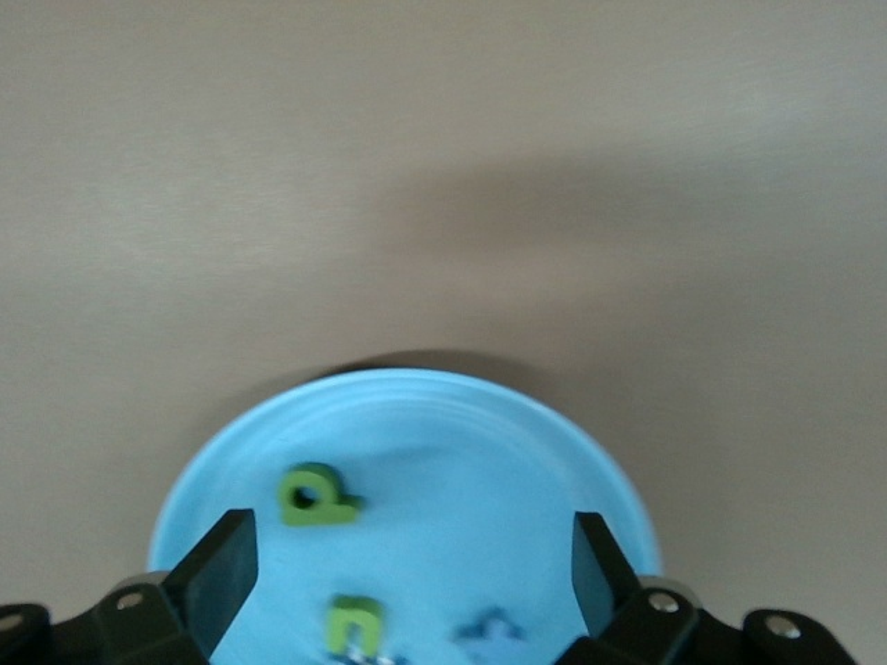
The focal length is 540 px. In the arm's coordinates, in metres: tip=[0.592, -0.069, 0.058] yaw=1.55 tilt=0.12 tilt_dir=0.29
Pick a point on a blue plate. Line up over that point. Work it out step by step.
Blue plate: pixel (458, 431)
Spot straight below the gripper: (417, 461)
Error right in the picture ≈ 0.017 m
Error up in the picture ≈ 0.013 m
Picture right, in the arm's axes = (cos(yaw), sin(yaw)) = (cos(1.55), sin(1.55)) = (0.021, 1.000)
Picture up, in the arm's axes = (-sin(yaw), cos(yaw)) = (-1.000, 0.021)
Move = error right × picture right + error up × picture up = 0.017 × (0.021, 1.000) + 0.013 × (-1.000, 0.021) = (-0.013, 0.017) m
Goal = tip + move = (0.592, -0.069) + (-0.013, 0.017) = (0.579, -0.052) m
Length of the move = √((-0.013)² + 0.017²) = 0.021 m
Lined up before the move (within 0.02 m)? 0.021 ≥ 0.02, so no
